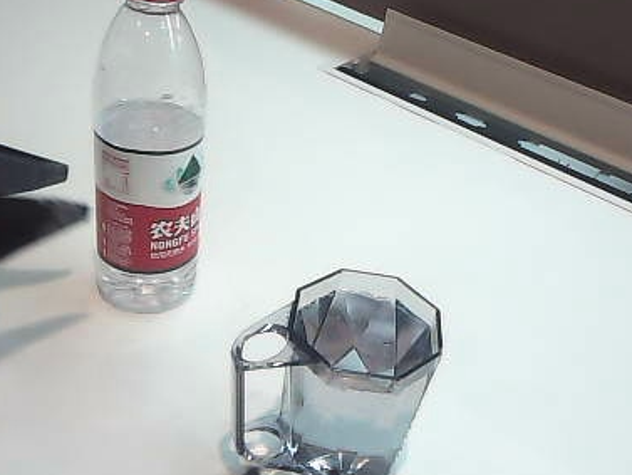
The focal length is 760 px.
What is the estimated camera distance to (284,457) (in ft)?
1.41

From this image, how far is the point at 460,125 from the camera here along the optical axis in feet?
2.70

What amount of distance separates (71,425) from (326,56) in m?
0.60

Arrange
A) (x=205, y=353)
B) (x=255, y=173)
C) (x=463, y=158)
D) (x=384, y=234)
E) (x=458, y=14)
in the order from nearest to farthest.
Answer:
(x=205, y=353)
(x=384, y=234)
(x=255, y=173)
(x=463, y=158)
(x=458, y=14)

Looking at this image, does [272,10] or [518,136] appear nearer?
[518,136]

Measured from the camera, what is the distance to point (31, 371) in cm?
47.4

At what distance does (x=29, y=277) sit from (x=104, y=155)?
0.14m

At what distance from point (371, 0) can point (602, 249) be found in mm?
485

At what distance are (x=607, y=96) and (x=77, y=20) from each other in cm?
60.9

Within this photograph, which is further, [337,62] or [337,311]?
[337,62]

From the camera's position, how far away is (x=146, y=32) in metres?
0.42

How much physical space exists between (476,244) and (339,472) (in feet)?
0.93

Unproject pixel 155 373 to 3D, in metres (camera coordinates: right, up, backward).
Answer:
(-0.099, -0.083, -0.484)

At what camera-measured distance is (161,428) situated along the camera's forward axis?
0.45 meters

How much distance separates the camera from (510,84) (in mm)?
857

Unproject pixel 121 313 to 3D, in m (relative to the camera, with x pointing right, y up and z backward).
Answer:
(-0.129, -0.050, -0.523)

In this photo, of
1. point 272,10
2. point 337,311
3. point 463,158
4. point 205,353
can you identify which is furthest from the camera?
point 272,10

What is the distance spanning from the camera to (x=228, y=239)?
1.975ft

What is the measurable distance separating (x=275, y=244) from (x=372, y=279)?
0.20 meters

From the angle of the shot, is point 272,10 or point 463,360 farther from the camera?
point 272,10

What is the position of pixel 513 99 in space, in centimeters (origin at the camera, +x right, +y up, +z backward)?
(22.9, 15.9, -86.3)

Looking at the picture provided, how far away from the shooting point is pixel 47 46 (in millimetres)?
837

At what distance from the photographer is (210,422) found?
1.504 ft
